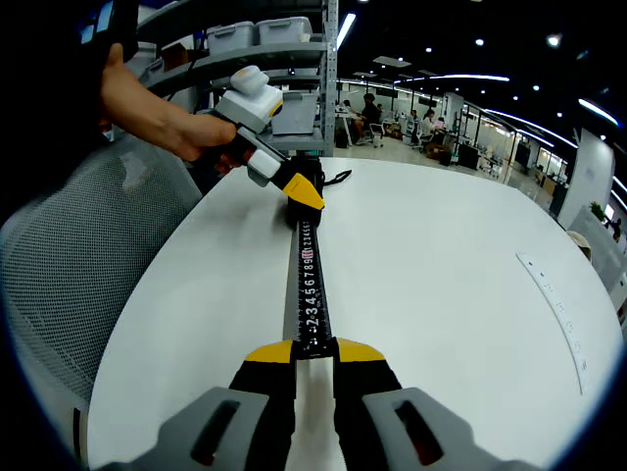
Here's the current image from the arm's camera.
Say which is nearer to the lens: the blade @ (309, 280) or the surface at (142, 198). The blade @ (309, 280).
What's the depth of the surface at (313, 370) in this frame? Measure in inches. 5.3 inches.
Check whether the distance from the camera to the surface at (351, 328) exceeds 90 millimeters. Yes.
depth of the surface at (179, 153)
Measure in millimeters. 205 millimeters.
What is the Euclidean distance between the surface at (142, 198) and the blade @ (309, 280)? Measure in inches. 12.2 inches.
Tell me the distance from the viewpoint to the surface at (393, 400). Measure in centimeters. 5.2 centimeters.
